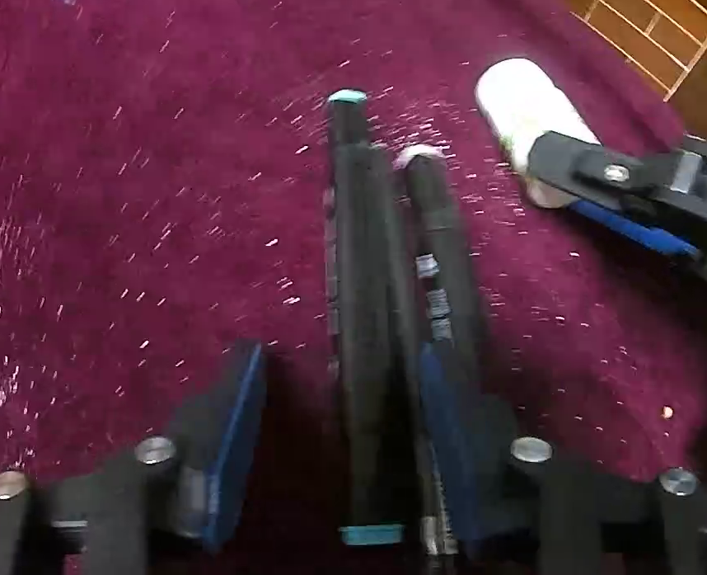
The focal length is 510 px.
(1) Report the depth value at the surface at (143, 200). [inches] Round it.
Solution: About 6 in
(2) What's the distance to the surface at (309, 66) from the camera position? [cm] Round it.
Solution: About 20 cm
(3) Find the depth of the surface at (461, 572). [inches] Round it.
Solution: About 5 in
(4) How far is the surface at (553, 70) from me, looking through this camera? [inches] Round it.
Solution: About 10 in
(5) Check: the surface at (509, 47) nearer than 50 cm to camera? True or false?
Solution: True
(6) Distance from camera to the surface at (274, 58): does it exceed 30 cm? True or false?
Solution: False
